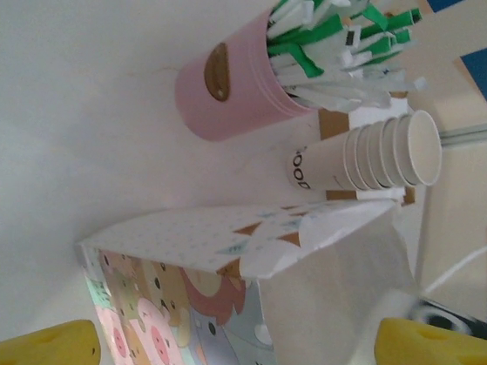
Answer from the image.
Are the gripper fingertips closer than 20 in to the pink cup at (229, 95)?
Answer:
Yes.
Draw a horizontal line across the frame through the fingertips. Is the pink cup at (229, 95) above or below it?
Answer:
Above.
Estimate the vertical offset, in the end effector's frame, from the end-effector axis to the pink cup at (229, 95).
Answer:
1.0 in up.
